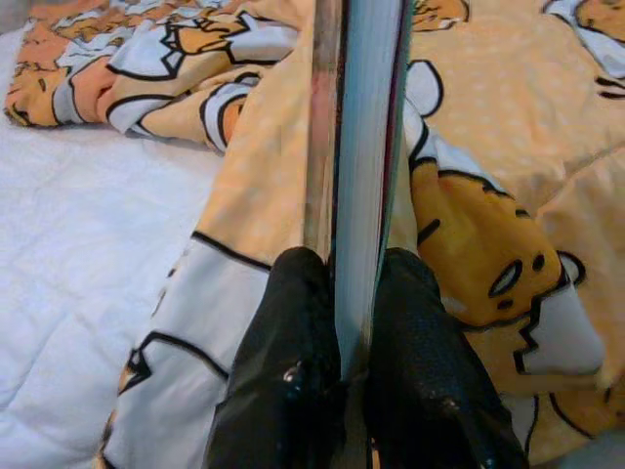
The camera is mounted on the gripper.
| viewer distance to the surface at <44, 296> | 32 cm. |
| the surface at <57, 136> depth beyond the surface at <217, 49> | 8 cm. |
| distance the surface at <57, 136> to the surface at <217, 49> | 25 cm. |
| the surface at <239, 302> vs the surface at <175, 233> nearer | The surface at <239, 302>. |
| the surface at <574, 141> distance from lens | 33 cm. |
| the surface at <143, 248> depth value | 33 cm. |
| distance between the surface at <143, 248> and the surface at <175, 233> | 3 cm. |
